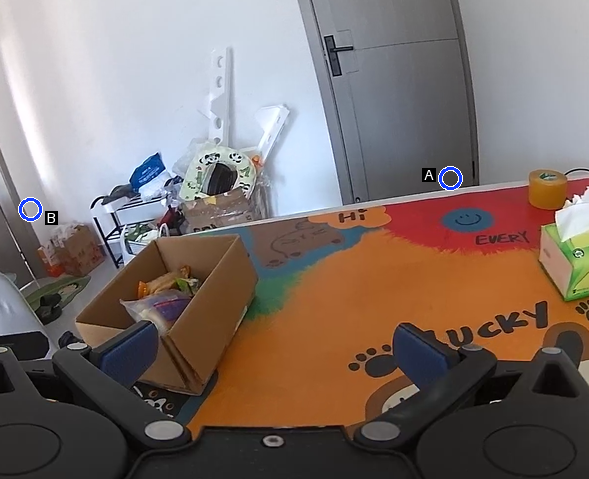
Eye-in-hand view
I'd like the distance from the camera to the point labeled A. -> It's roughly 2.10 metres from the lens.
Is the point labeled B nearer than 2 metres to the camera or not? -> no
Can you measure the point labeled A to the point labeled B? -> 3.07 metres
